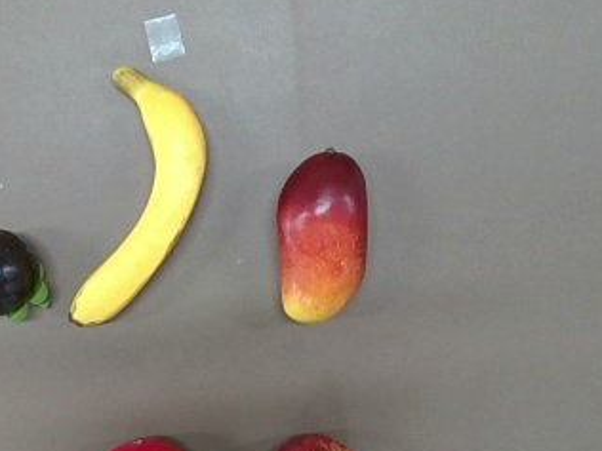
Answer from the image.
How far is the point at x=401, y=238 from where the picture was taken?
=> Around 57.0cm.
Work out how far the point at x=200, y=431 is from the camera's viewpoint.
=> That's 57.1cm.
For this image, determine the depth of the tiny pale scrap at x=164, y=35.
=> Approximately 54.0cm.
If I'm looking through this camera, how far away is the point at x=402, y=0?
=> 55.4cm or so.
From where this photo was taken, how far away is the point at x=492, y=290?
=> Depth: 57.9cm.
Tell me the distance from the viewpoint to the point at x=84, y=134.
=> Depth: 54.1cm.
